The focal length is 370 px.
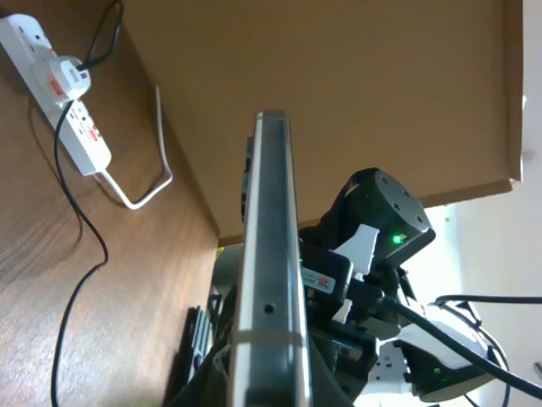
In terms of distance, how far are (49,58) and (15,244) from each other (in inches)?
9.78

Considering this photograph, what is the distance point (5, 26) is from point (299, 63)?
55.0 centimetres

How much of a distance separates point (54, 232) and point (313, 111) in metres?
0.61

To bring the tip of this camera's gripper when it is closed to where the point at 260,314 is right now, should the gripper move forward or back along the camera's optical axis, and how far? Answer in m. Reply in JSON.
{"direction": "back", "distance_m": 0.024}

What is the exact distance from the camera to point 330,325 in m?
0.23

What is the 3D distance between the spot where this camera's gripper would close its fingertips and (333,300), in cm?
8.8

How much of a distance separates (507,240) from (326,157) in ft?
9.68

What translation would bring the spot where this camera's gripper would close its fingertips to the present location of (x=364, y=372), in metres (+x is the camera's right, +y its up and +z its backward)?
(0.060, -0.074, -0.138)

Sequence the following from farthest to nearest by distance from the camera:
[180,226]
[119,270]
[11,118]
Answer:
[180,226] > [119,270] > [11,118]

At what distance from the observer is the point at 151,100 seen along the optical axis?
833 millimetres

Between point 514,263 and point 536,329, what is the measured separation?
830 millimetres

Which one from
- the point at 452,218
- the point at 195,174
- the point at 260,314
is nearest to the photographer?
the point at 260,314

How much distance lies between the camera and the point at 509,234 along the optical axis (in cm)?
310.2

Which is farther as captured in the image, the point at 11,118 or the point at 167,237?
the point at 167,237

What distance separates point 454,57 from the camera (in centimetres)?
78.4

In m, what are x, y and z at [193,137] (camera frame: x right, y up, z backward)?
(-0.193, 0.165, -0.919)

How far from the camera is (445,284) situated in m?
3.38

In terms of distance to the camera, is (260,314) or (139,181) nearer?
(260,314)

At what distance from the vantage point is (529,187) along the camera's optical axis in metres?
2.88

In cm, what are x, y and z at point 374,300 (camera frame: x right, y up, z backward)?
(5.6, -5.2, -19.8)

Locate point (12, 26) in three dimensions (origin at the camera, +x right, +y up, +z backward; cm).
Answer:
(-30.3, 20.8, -42.7)

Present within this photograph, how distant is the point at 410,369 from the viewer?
49.1 centimetres

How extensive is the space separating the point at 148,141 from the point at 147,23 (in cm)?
27.4

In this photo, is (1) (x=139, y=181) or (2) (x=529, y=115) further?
(2) (x=529, y=115)

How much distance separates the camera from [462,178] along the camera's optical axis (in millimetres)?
917

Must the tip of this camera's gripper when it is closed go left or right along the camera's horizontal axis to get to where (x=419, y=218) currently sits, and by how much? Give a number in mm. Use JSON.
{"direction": "right", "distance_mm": 111}

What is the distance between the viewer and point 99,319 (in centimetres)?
47.0
